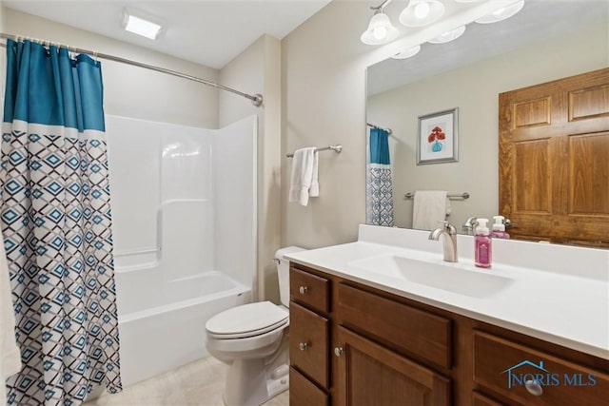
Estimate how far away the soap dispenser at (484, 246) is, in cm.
102.0
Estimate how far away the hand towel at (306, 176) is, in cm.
178.1
